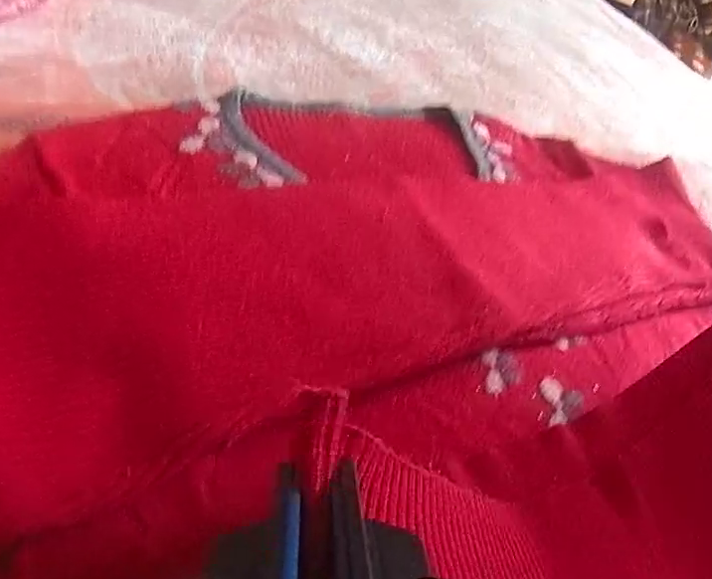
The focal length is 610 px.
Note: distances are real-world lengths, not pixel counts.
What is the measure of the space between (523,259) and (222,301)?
0.151 metres

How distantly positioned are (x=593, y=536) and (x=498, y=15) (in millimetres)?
617

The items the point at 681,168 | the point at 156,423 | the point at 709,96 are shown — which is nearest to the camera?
the point at 156,423

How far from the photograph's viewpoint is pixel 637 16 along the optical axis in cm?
180.2

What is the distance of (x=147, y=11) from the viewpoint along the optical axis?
386mm

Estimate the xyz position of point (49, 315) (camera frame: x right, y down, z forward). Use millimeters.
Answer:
(-105, 8, 192)

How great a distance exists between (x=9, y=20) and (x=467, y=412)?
0.373m

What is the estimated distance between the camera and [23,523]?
0.141 m

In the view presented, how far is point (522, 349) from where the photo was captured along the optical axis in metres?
0.263

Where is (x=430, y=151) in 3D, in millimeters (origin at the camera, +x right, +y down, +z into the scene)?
(45, -83, 360)

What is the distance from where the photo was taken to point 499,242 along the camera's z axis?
11.54 inches

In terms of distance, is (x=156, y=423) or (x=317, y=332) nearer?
(x=156, y=423)

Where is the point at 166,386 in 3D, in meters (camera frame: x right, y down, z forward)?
(-0.061, 0.031, 0.188)

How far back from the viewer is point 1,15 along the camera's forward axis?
32.7cm

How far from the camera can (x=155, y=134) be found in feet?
0.926

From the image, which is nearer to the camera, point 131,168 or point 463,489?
point 463,489

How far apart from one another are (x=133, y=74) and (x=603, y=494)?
1.058ft

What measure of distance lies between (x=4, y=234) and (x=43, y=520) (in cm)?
11.8

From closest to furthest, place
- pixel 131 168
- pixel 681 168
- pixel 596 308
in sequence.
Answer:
pixel 131 168, pixel 596 308, pixel 681 168

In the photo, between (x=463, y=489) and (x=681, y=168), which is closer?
(x=463, y=489)

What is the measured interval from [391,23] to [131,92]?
0.935ft

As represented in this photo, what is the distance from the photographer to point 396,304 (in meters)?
0.242

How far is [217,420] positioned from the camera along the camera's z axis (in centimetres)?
18.7
